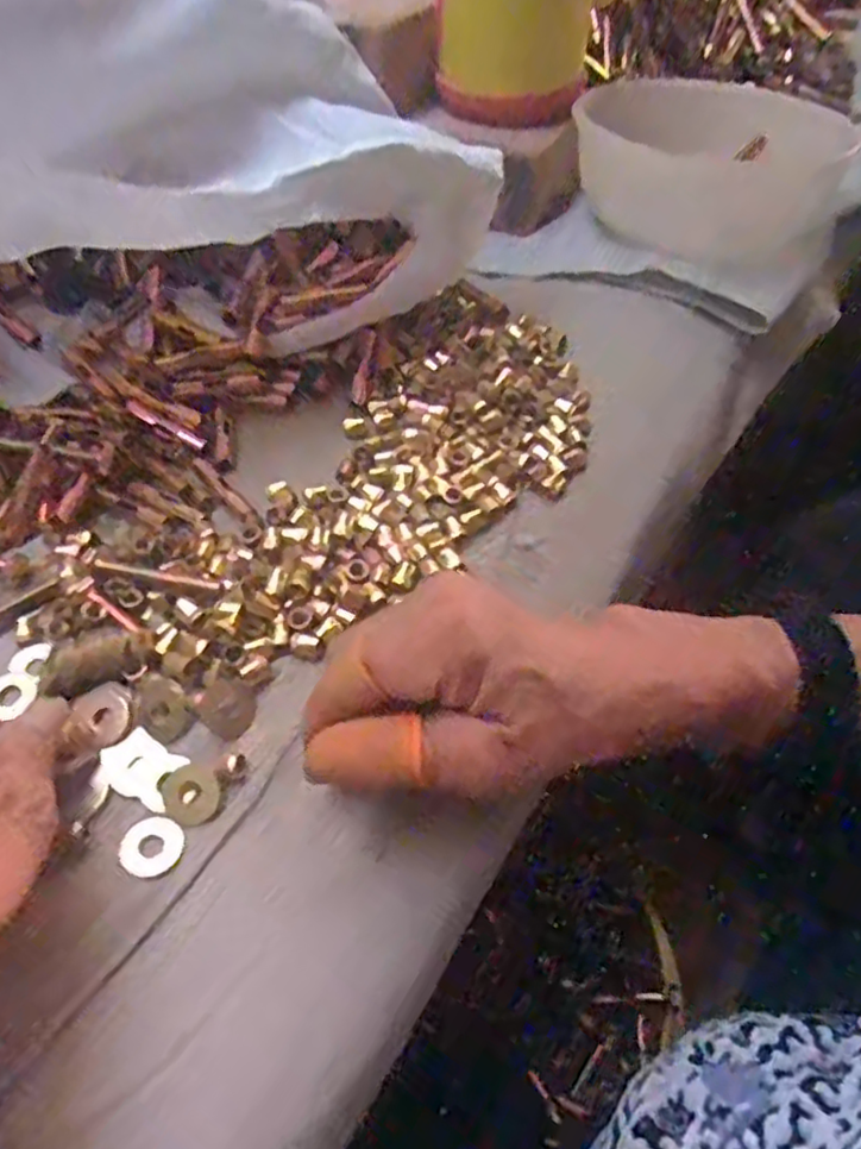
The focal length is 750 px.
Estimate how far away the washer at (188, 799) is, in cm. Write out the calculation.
Edges: (191, 763), (191, 828)
Physical span ≈ 2.3 cm
Apparent span = 828 - 763 = 65 px
Depth = focal length × physical span / apparent span = 750 × 2.3 / 65 = 26.5 cm
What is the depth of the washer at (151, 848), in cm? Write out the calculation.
Edges: (118, 848), (184, 848)
Physical span ≈ 2.3 cm
Apparent span = 184 - 118 = 66 px
Depth = focal length × physical span / apparent span = 750 × 2.3 / 66 = 26.1 cm
